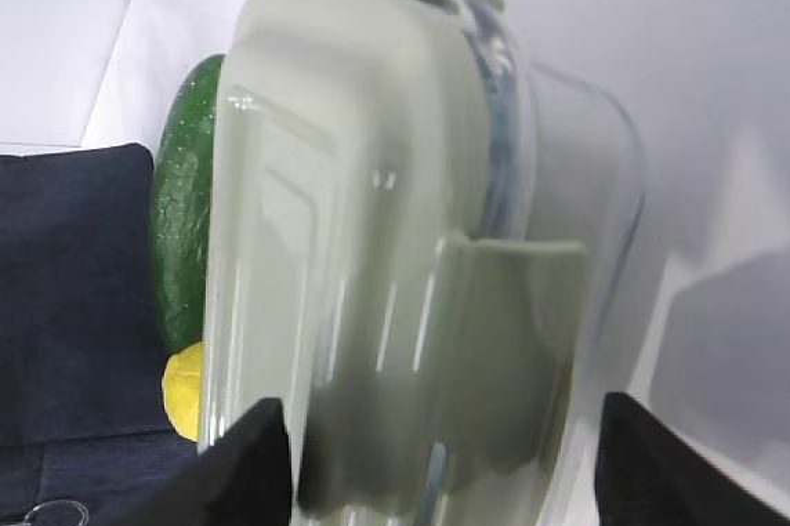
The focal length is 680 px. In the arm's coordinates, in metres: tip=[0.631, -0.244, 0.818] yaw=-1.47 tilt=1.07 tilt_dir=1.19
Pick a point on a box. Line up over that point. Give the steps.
Box: pixel (388, 269)
Where the gripper would land: (438, 441)
Error right in the picture ≈ 0.018 m (measured parallel to the ground, though from here the point appears left of the landing spot)
Error up in the picture ≈ 0.030 m
Picture right, in the arm's axes = (cos(yaw), sin(yaw)) = (cos(-1.47), sin(-1.47)) = (0.101, -0.995)
Picture up, in the arm's axes = (-sin(yaw), cos(yaw)) = (0.995, 0.101)
Move = error right * picture right + error up * picture up = 0.018 * (0.101, -0.995) + 0.030 * (0.995, 0.101) = (0.032, -0.015) m
Target = tip + move = (0.631, -0.244) + (0.032, -0.015) = (0.663, -0.259) m
Length of the move = sqrt(0.032^2 + (-0.015)^2) = 0.035 m
Lined up before moving (within 0.02 m)? 0.035 >= 0.02, so no
